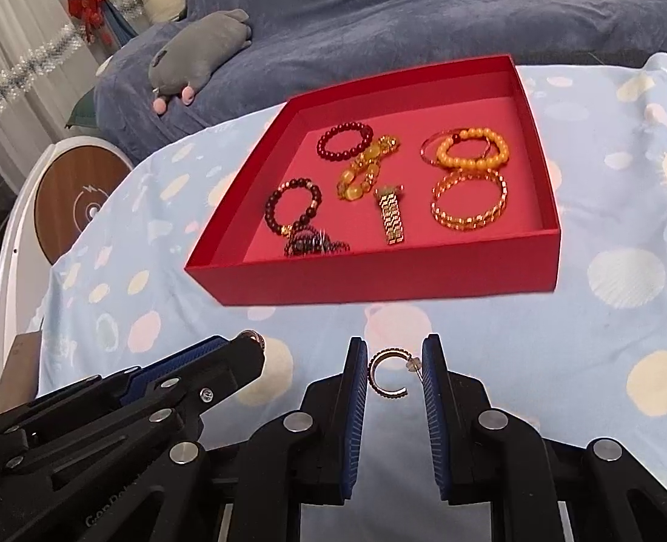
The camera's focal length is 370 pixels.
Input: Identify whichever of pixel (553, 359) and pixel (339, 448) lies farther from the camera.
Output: The farther one is pixel (553, 359).
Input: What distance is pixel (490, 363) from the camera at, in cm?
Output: 18 cm, roughly.
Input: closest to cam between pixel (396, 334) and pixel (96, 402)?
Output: Pixel (96, 402) is closer.
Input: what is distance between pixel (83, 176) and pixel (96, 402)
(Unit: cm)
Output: About 119 cm apart.
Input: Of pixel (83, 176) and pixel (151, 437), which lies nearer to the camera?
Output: Pixel (151, 437).
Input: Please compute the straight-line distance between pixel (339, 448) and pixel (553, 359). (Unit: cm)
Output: About 14 cm.
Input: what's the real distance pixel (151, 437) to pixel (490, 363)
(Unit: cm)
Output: About 16 cm.
